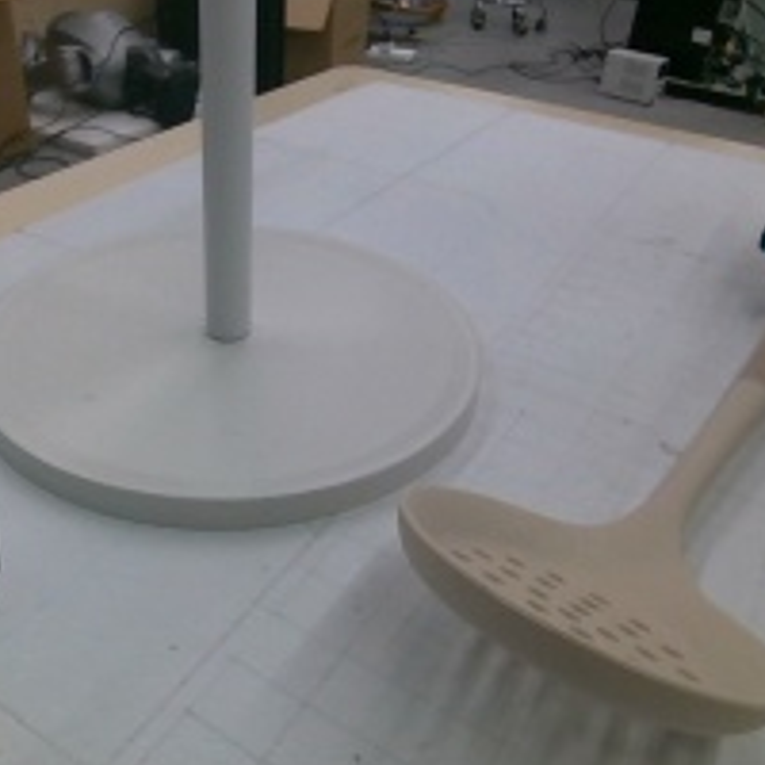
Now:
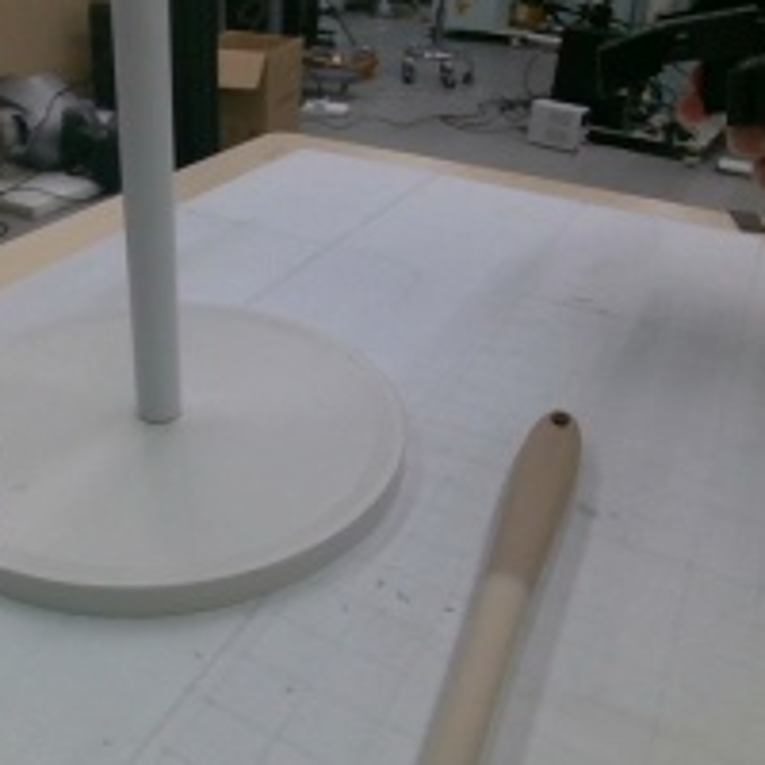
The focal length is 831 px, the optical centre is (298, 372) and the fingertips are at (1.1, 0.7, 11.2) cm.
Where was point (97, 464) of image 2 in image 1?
[165, 379]
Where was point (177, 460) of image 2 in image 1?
[246, 378]
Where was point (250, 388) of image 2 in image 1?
[321, 311]
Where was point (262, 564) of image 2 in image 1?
[329, 484]
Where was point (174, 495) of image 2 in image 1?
[242, 411]
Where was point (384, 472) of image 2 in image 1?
[457, 400]
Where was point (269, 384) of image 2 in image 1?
[340, 308]
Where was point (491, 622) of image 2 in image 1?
[566, 556]
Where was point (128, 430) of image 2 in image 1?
[196, 347]
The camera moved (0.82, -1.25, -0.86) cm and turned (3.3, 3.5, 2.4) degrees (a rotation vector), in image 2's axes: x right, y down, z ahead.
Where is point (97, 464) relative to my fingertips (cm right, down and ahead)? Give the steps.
Same point in image 1: (165, 379)
Lens distortion: small
Without the rotation = (165, 379) rotated by (-3.3, -3.5, -2.4) degrees = (113, 434)
Disparity in y = 434 − 464 = -30 px
Pixels from centre = 434 − 372 = 62 px
Depth = (focal length × move down − pixels from centre × move ahead) / disparity = (831 × (-1.25) − 62 × (-0.86)) / (-30) = (-1038.75 − (-53.32)) / (-30) = -985.43 / (-30) = 32.8 cm
Right of the camera = (x − centre x) × depth / focal length = (97 − 298) × 32.8 / 831 = -7.9 cm
Down from the camera = (y − centre y) × depth / focal length = (464 − 372) × 32.8 / 831 = 3.6 cm
Offset = (right, down, depth) − fingertips = (-7.9, 3.6, 32.8) − (1.1, 0.7, 11.2) = (-9.0, 2.9, 21.6) cm
Between the fingers? no
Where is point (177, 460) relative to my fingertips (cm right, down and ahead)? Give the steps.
Same point in image 1: (246, 378)
Lens distortion: small
Without the rotation = (246, 378) rotated by (-3.3, -3.5, -2.4) degrees = (196, 429)
Disparity in y = 429 − 460 = -31 px
Pixels from centre = 429 − 372 = 57 px
Depth = (focal length × move down − pixels from centre × move ahead) / disparity = (831 × (-1.25) − 57 × (-0.86)) / (-31) = (-1038.75 − (-49.02)) / (-31) = -989.73 / (-31) = 31.9 cm
Right of the camera = (x − centre x) × depth / focal length = (177 − 298) × 31.9 / 831 = -4.6 cm
Down from the camera = (y − centre y) × depth / focal length = (460 − 372) × 31.9 / 831 = 3.4 cm
Offset = (right, down, depth) − fingertips = (-4.6, 3.4, 31.9) − (1.1, 0.7, 11.2) = (-5.7, 2.7, 20.7) cm
Between the fingers? no
